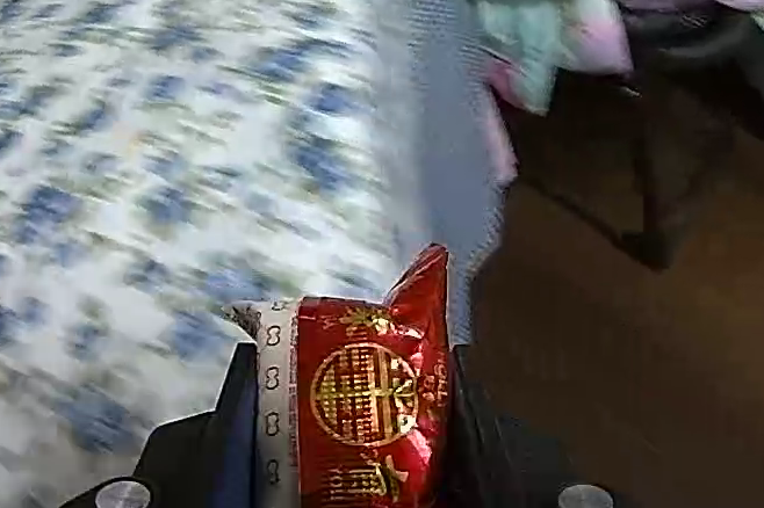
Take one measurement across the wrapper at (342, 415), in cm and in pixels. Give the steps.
True size: about 2.8 cm
Edge pixels: (257, 419), (448, 412)
Apparent size = sqrt((448 - 257)^2 + (419 - 412)^2) = 191 px
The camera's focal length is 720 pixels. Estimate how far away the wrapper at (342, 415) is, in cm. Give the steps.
Depth = focal length * true size / apparent size = 720 * 2.8 / 191 = 10.6 cm
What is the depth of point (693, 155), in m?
0.797
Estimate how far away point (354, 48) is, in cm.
24.5
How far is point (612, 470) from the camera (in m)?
0.593
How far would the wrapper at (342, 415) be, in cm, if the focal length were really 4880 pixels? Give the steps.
Depth = focal length * true size / apparent size = 4880 * 2.8 / 191 = 71.5 cm
